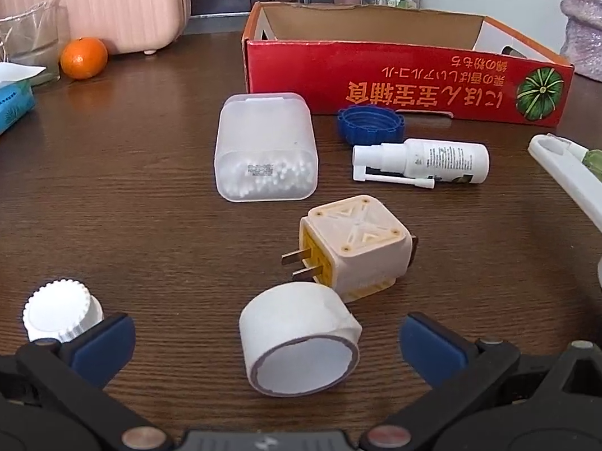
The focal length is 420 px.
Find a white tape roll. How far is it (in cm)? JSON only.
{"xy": [299, 334], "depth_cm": 13.8}
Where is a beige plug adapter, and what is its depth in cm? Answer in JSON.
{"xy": [355, 247], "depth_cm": 18.7}
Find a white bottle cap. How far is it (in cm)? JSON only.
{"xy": [63, 308], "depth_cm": 17.9}
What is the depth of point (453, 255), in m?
0.226
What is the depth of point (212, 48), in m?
0.578
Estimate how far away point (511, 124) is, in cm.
36.8
